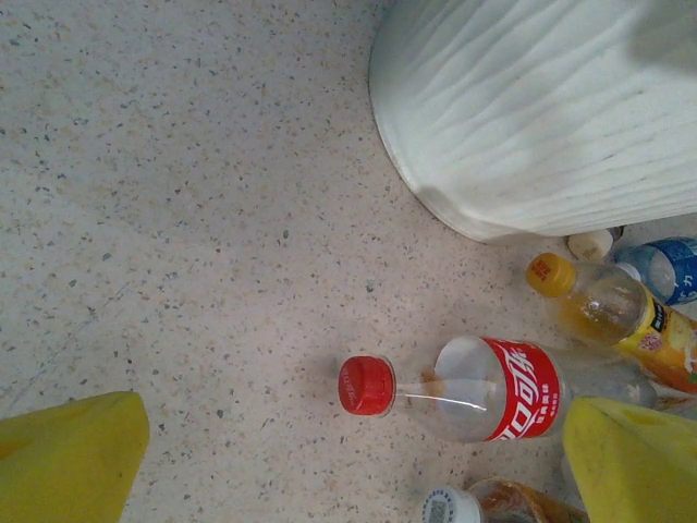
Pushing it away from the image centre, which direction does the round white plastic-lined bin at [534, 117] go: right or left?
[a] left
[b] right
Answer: b
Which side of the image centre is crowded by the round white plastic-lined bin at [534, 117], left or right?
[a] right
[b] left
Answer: a
